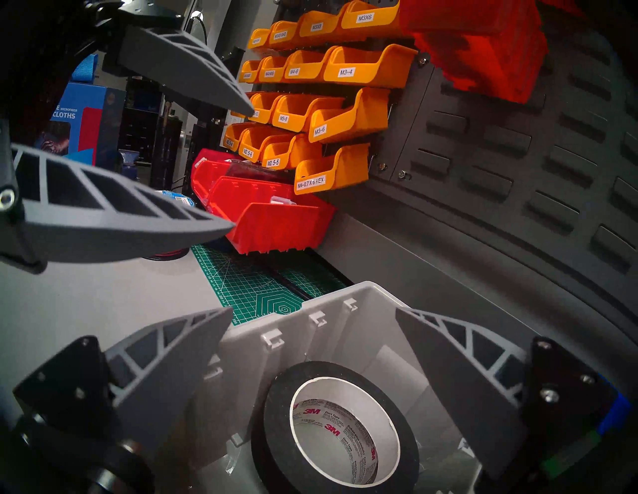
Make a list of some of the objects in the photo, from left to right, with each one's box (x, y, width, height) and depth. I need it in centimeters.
- red plastic bin: [190, 149, 52, 58]; 40.1 cm
- green cutting mat: [192, 245, 154, 80]; 38.1 cm
- red plastic bin: [207, 176, 128, 78]; 29.8 cm
- yellow plastic bin: [222, 122, 36, 30]; 53.6 cm
- yellow plastic bin: [238, 125, 56, 38]; 49.4 cm
- yellow plastic bin: [238, 59, 26, 24]; 46.6 cm
- yellow plastic bin: [248, 92, 37, 32]; 46.8 cm
- black tape roll: [251, 361, 168, 133]; 10.6 cm
- yellow plastic bin: [257, 56, 30, 27]; 41.1 cm
- yellow plastic bin: [261, 133, 61, 37]; 37.5 cm
- yellow plastic bin: [268, 21, 31, 30]; 38.3 cm
- yellow plastic bin: [272, 94, 73, 39]; 41.1 cm
- yellow plastic bin: [283, 47, 54, 36]; 34.5 cm
- yellow plastic bin: [295, 143, 75, 52]; 31.2 cm
- yellow plastic bin: [298, 3, 67, 43]; 32.3 cm
- yellow plastic bin: [309, 87, 81, 56]; 28.8 cm
- yellow plastic bin: [324, 44, 94, 44]; 26.3 cm
- yellow plastic bin: [341, 0, 71, 38]; 26.1 cm

